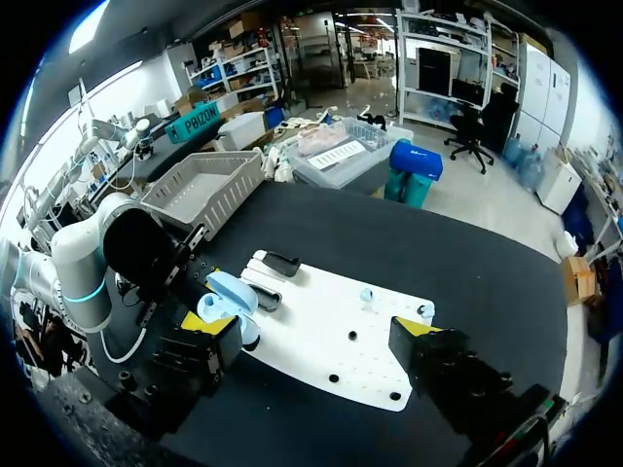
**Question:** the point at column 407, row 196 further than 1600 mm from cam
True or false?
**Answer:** false

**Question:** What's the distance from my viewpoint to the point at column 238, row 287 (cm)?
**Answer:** 13.0 cm

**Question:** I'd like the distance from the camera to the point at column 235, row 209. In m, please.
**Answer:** 0.440 m

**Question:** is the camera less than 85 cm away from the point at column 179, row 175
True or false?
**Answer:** true

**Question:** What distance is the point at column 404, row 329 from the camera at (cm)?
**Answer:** 8.4 cm

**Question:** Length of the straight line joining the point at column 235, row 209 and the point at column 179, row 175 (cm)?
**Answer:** 32.4 cm

